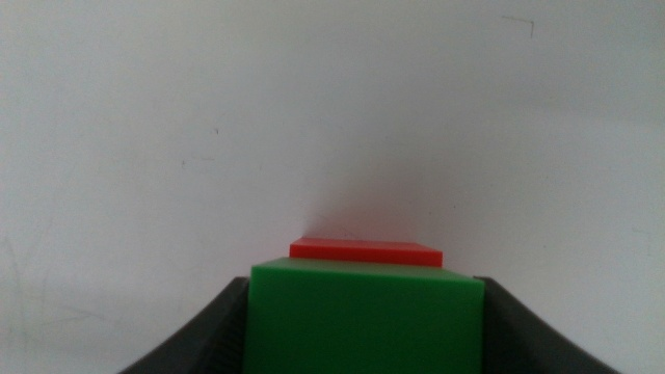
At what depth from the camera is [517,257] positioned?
20.0 cm

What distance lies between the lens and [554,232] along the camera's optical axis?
0.657ft

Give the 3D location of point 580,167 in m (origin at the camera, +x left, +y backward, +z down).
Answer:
(-0.106, -0.201, -0.008)

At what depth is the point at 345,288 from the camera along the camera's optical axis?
10.6 cm

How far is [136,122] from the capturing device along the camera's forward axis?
0.657 feet

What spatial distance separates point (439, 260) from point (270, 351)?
106mm

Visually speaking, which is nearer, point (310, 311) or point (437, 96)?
point (310, 311)

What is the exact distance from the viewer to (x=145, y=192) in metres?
0.199

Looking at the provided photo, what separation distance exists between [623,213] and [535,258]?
42mm

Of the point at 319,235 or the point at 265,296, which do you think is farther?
the point at 319,235

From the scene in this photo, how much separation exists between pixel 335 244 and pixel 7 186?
0.462 feet

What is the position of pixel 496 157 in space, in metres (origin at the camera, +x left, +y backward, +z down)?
(-0.070, -0.202, -0.012)

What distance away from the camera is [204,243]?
198mm

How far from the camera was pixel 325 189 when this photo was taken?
7.80 inches

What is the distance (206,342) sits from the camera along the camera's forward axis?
0.273 feet

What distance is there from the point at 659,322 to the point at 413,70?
149mm

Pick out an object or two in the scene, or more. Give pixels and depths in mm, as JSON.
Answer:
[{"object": "green cube", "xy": [367, 317], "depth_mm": 105}]
